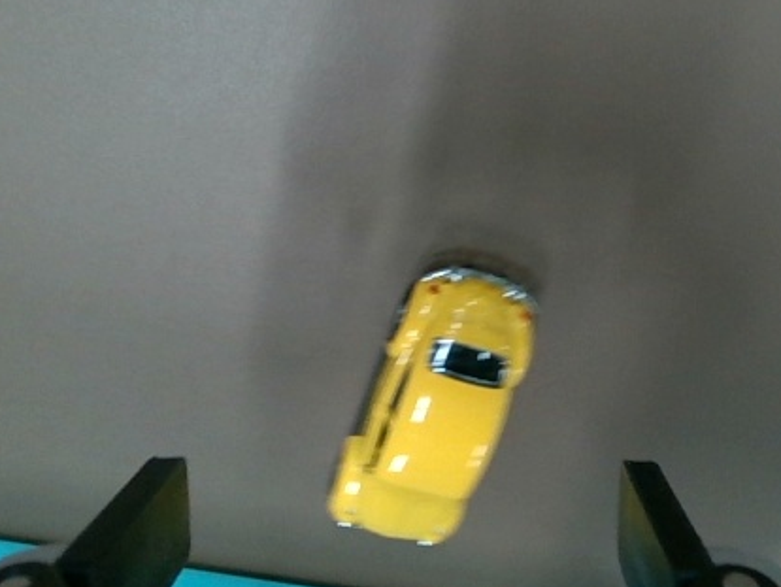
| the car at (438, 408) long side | 9.7cm |
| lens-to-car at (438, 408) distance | 22.9cm |
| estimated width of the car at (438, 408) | 4.5cm |
